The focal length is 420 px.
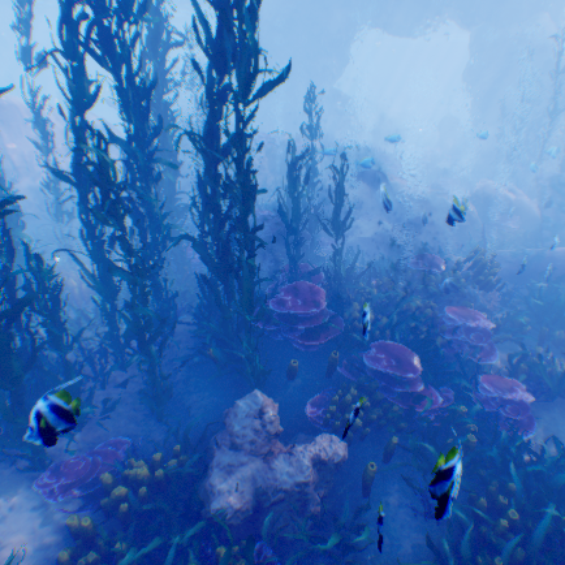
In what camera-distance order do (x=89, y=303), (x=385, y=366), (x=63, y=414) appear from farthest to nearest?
(x=89, y=303)
(x=385, y=366)
(x=63, y=414)

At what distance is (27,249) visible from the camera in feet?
21.7

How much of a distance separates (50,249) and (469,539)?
53.0ft

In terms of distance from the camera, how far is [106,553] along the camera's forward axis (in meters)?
6.31

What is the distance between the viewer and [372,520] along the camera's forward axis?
6505 mm

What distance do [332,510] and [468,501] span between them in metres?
2.15

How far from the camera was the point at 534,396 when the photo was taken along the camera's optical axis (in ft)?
27.2

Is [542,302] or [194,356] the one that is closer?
[194,356]

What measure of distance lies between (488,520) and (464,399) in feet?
7.40

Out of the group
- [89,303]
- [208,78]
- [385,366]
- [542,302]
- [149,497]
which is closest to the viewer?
[208,78]

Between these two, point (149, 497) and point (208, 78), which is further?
point (149, 497)

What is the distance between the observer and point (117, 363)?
849 cm

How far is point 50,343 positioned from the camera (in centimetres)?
743

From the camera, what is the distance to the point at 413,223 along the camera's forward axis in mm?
17448

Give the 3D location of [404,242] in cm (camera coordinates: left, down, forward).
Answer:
(-487, -160, 1607)

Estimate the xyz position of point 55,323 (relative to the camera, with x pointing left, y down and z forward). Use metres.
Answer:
(3.65, 0.64, 7.18)

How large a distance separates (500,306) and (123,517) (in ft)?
34.7

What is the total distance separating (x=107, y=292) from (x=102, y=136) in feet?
10.8

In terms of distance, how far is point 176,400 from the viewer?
842cm

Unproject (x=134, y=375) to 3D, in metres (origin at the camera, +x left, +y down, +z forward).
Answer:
(2.99, 1.88, 9.00)

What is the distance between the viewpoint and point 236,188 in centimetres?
646

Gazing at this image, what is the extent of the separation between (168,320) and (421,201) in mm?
12411

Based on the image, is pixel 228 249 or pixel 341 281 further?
pixel 341 281
